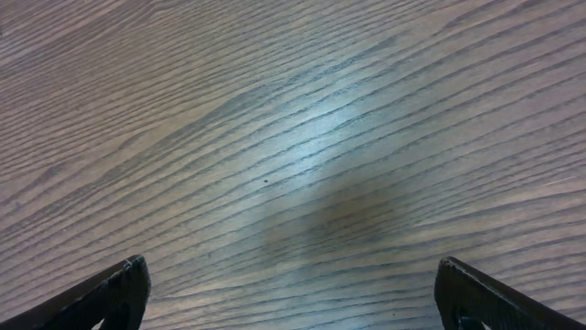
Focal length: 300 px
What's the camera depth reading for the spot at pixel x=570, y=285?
17.3 cm
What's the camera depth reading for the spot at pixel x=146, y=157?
21.8 cm
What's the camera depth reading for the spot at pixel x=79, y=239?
22.5 cm
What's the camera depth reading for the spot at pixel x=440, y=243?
18.4 cm
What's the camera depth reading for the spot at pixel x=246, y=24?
20.7 cm
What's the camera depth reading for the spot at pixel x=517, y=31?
17.9 cm
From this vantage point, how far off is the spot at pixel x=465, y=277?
7.9 cm
